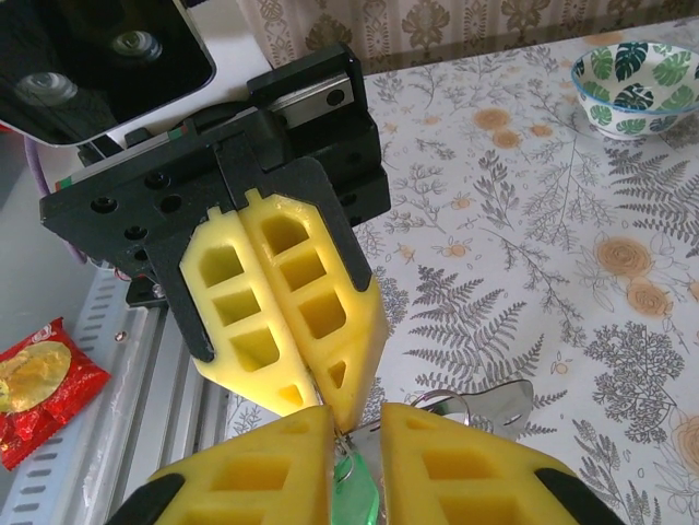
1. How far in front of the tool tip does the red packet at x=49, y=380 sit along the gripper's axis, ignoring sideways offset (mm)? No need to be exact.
189
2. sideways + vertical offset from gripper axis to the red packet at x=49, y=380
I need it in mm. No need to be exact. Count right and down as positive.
-234, 148
